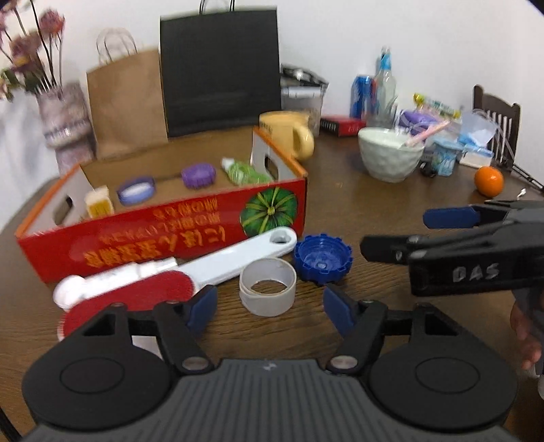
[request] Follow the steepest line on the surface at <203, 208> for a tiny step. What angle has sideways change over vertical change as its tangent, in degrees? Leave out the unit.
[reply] 1
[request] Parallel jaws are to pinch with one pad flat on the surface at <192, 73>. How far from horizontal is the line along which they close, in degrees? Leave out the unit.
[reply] 3
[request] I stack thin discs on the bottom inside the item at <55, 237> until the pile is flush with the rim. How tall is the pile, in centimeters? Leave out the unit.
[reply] 6.7
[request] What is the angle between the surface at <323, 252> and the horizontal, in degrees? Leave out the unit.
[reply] 15
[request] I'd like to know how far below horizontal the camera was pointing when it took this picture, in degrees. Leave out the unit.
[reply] 35
